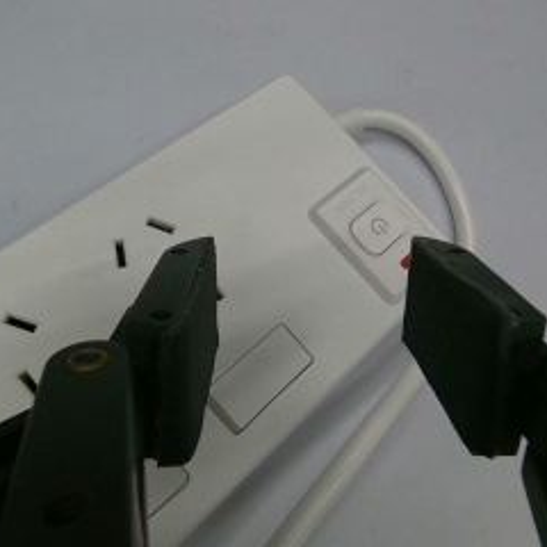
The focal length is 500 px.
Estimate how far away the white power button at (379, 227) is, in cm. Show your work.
True span ≈ 1.2 cm
Edges: (366, 212), (393, 243)
Apparent span = √((393 − 366)² + (243 − 212)²) = 41 px
Depth = focal length × true span ÷ apparent span = 500 × 1.2 ÷ 41 = 14.6 cm
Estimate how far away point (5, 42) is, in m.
0.17
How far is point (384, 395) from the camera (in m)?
0.15
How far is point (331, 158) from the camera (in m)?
0.16
